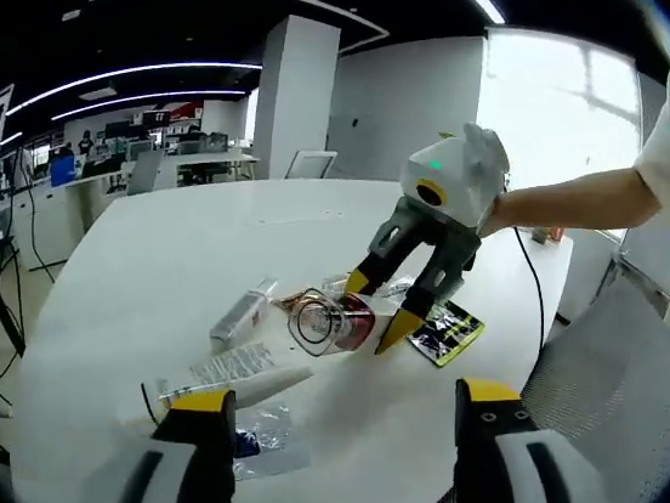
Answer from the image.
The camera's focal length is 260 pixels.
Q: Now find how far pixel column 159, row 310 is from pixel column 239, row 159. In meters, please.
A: About 2.379 meters.
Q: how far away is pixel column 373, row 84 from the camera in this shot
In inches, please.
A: Close to 116.6 inches.
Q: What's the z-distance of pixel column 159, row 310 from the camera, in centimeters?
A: 27.0 centimeters or so.
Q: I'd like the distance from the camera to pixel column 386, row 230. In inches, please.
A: Roughly 9.6 inches.
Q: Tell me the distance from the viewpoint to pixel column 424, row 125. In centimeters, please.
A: Roughly 255.9 centimeters from the viewpoint.
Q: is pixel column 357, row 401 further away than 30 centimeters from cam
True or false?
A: False
